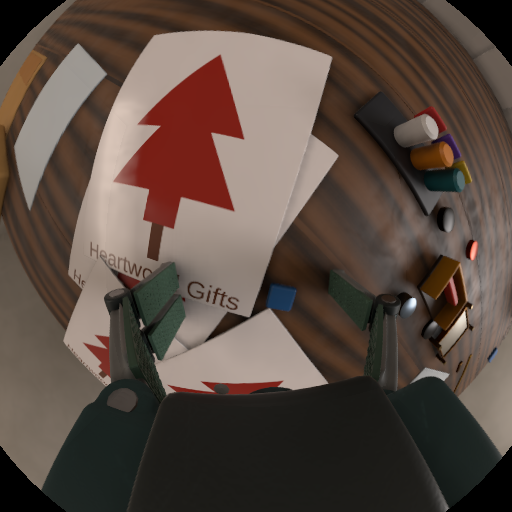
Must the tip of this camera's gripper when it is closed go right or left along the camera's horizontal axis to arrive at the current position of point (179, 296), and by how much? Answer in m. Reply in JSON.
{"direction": "left", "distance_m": 0.074}

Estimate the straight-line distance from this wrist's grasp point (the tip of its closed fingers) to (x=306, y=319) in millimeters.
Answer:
69

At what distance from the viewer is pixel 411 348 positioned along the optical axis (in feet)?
0.702

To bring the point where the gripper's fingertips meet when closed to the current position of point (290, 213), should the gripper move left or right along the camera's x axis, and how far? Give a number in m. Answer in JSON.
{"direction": "right", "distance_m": 0.031}

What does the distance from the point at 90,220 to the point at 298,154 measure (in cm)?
23.2

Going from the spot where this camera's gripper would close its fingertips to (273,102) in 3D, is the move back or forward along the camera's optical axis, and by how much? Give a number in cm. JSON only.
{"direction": "back", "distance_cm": 4.1}

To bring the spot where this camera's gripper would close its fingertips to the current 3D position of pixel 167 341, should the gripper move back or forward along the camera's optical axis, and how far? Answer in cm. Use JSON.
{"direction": "back", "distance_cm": 3.7}

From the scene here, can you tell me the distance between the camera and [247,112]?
0.135 m

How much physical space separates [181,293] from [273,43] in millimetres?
285

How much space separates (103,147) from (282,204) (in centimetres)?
20.4

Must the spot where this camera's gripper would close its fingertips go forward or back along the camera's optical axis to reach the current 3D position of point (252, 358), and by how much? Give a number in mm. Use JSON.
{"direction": "forward", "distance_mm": 29}

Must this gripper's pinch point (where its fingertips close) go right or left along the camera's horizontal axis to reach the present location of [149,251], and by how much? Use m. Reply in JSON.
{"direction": "left", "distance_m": 0.104}

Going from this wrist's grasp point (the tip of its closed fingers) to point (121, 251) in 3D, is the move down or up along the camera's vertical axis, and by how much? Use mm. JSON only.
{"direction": "up", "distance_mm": 37}

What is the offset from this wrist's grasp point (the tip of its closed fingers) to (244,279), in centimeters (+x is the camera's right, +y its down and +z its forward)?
(-1.0, -1.0, 0.3)

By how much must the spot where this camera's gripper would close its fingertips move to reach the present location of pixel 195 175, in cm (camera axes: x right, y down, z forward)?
(-5.2, -10.2, -2.2)

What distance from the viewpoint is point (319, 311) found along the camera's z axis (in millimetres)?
191

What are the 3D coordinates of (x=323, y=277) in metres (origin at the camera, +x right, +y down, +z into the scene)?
(0.067, 0.021, 0.181)

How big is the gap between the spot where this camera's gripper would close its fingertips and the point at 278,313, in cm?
4.1

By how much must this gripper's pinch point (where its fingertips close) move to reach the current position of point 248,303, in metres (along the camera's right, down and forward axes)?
(-0.007, 0.014, 0.009)

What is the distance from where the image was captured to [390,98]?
0.411 feet
